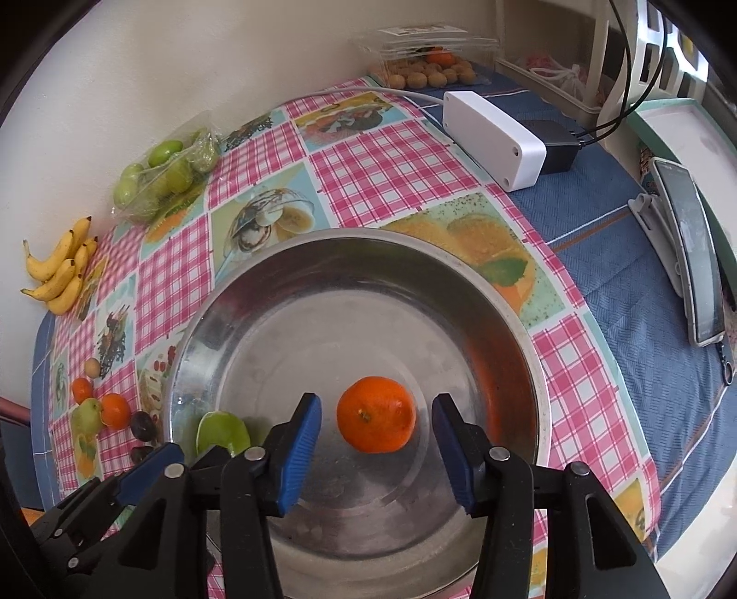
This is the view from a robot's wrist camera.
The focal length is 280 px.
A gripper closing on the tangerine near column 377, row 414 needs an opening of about 3.9 centimeters.
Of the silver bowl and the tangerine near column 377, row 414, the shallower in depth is the tangerine.
